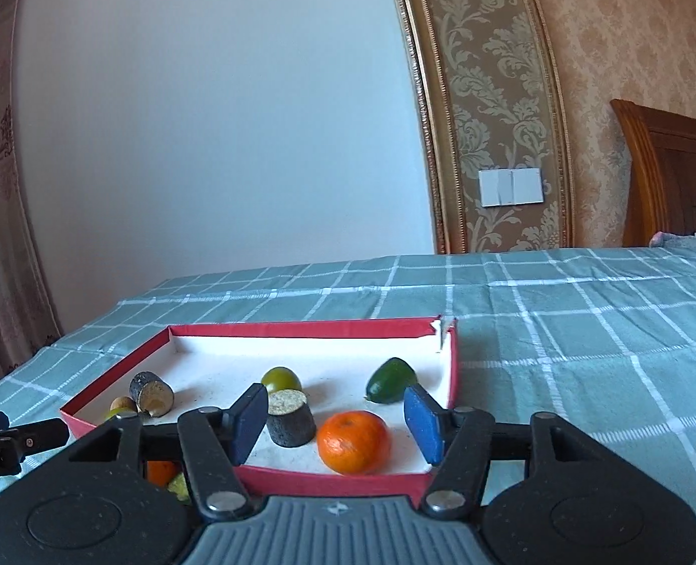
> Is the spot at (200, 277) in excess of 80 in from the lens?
No.
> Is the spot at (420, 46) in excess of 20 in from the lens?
Yes.
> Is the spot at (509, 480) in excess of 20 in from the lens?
No.
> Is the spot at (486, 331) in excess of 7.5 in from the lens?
Yes.
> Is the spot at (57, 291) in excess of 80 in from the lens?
No.
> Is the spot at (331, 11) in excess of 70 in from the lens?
No.
